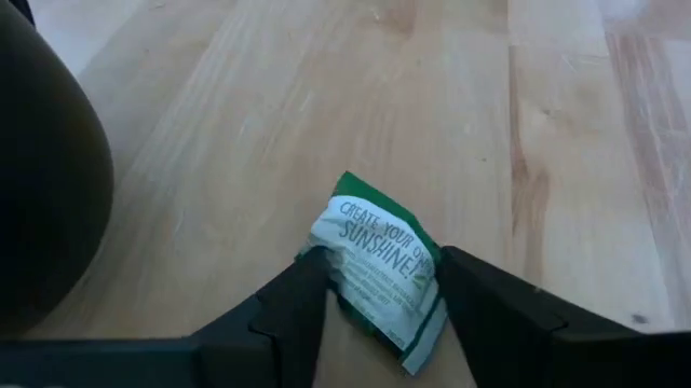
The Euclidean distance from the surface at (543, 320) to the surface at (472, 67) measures 13.3 centimeters.
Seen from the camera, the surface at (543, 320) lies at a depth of 6.1 centimeters.
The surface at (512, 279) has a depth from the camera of 8.0 centimeters.
